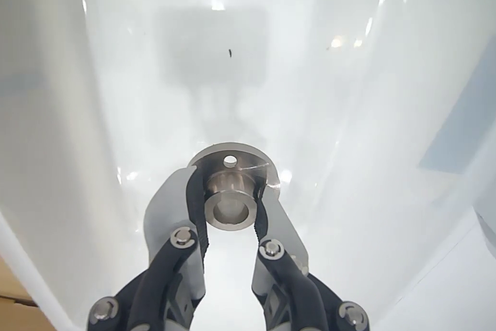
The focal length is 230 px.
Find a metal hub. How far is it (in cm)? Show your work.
Location: (235, 172)
Edges: (224, 143), (250, 224)
Apparent size = sqrt((250 - 224)^2 + (224 - 143)^2) = 85 px
True size: about 4.8 cm
Distance = focal length * true size / apparent size = 230 * 4.8 / 85 = 13.0 cm
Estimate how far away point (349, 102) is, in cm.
15.6
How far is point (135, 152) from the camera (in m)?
0.177
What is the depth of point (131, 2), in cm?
12.4
